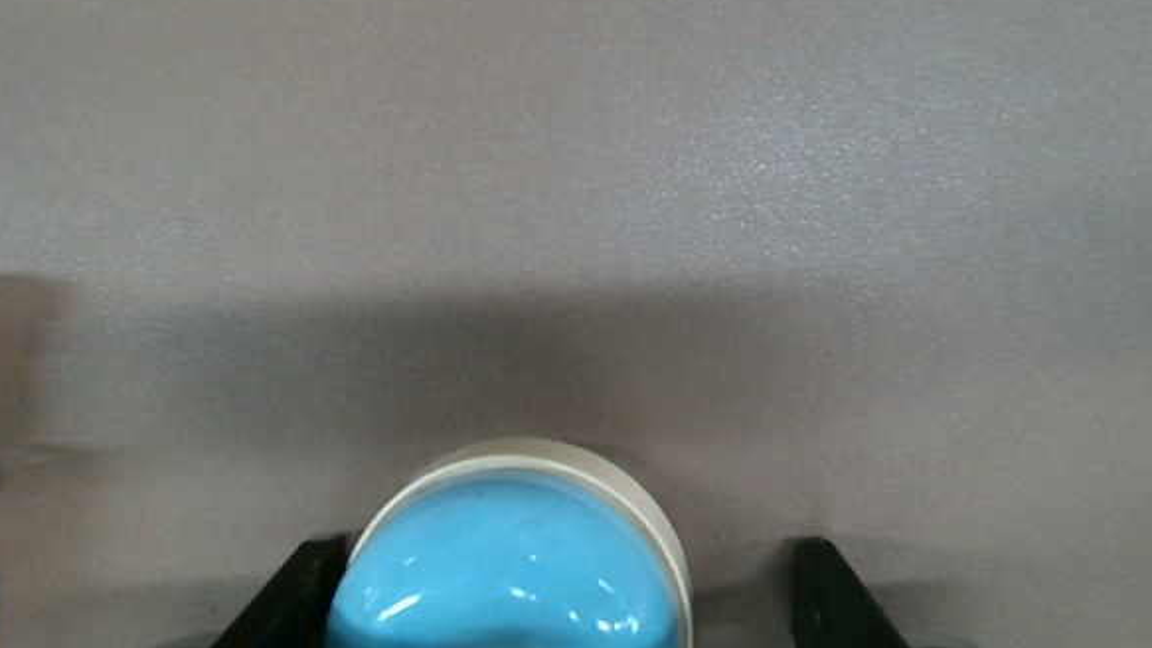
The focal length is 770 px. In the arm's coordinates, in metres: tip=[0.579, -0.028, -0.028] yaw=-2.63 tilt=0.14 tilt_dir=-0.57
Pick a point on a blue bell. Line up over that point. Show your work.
Blue bell: at (504, 605)
Going straight down, the gripper lands at: (568, 552)
Error right in the image ≈ -0.004 m
Error up in the image ≈ 0.009 m (measured parallel to the ground, though from here the point appears below the landing spot)
Image right, in the arm's axes = (cos(yaw), sin(yaw)) = (cos(-2.63), sin(-2.63)) = (-0.872, -0.490)
Image up, in the arm's axes = (-sin(yaw), cos(yaw)) = (0.490, -0.872)
Move = error right · image right + error up · image up = -0.004 · (-0.872, -0.490) + 0.009 · (0.490, -0.872) = (0.008, -0.006) m
Goal = tip + move = (0.579, -0.028) + (0.008, -0.006) = (0.587, -0.034) m
Length of the move = √(0.008² + (-0.006)²) = 0.010 m
Lined up before moving (within 0.02 m)? 0.010 < 0.02, so yes
